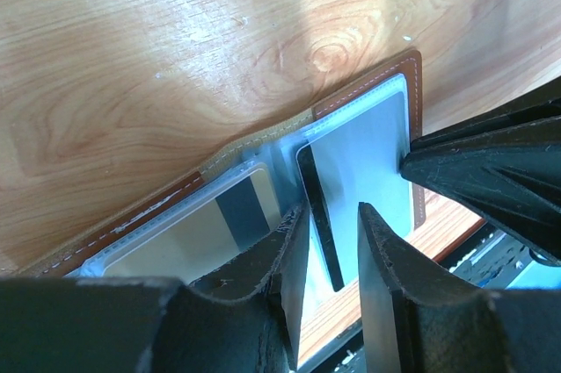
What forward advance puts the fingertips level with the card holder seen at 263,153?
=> 0.6 cm
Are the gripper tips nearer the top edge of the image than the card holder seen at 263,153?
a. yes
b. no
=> b
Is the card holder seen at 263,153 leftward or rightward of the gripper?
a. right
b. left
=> b
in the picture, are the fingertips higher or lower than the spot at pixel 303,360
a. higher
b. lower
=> a
